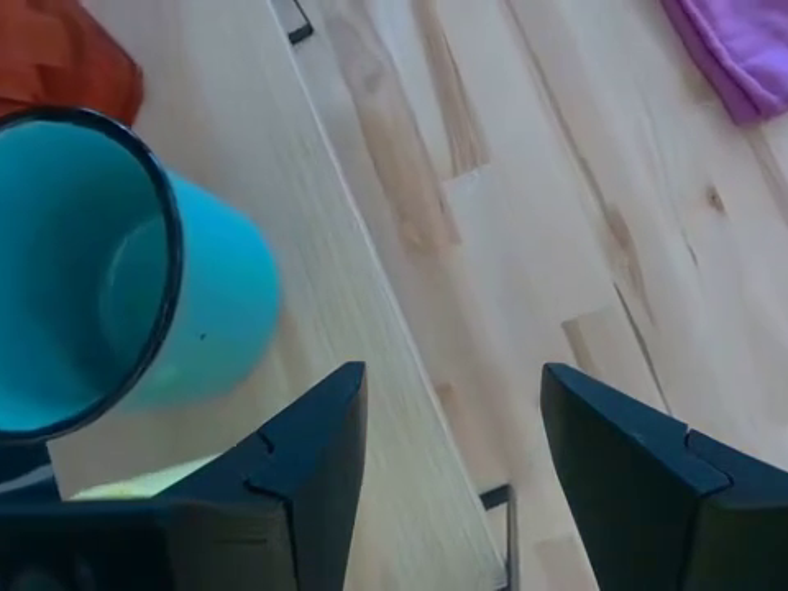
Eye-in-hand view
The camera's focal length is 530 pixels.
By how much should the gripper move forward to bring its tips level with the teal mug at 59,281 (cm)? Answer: 12.2
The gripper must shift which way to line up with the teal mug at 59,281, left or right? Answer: left
